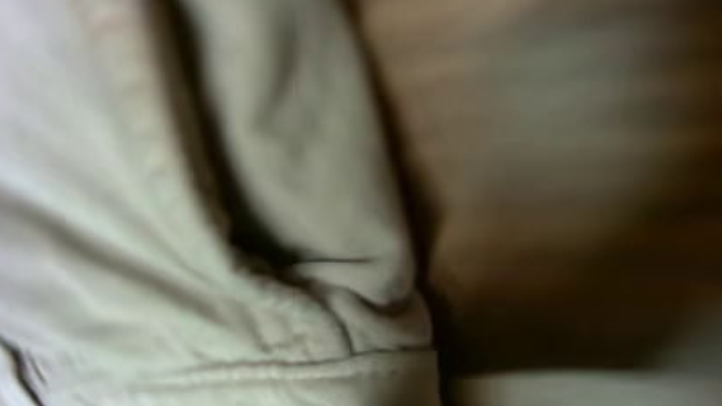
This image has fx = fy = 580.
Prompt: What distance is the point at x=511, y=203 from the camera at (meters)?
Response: 0.091m

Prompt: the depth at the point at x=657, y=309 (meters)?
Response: 0.086m

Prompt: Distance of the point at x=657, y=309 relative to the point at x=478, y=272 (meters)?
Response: 0.029m

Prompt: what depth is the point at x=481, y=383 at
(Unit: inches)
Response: 4.1in

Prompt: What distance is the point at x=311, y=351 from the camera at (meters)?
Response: 0.114m

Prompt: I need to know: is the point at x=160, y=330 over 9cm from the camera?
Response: yes

